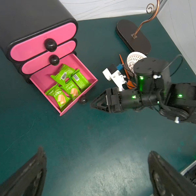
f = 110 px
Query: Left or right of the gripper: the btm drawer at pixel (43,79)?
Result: Left.
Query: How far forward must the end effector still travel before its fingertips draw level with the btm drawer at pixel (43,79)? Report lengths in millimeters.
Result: 297 mm.
